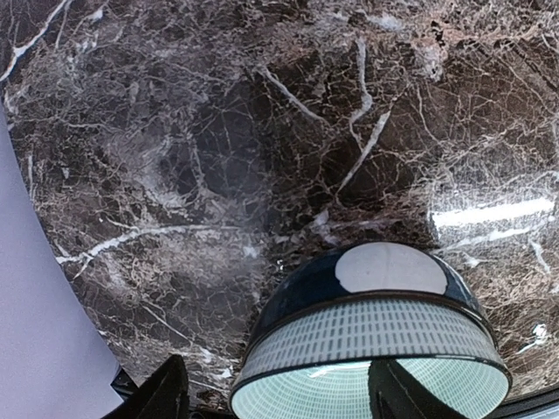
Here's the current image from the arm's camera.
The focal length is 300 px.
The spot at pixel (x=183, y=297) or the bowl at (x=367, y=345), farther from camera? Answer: The spot at pixel (x=183, y=297)
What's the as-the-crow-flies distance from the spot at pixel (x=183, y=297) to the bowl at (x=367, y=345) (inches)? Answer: About 5.9in
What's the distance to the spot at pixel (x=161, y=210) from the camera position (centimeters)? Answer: About 16.6cm
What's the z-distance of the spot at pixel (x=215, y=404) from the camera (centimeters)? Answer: About 25.2cm
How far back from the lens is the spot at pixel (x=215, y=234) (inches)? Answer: About 6.4in
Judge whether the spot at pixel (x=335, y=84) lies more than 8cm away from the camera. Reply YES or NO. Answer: YES
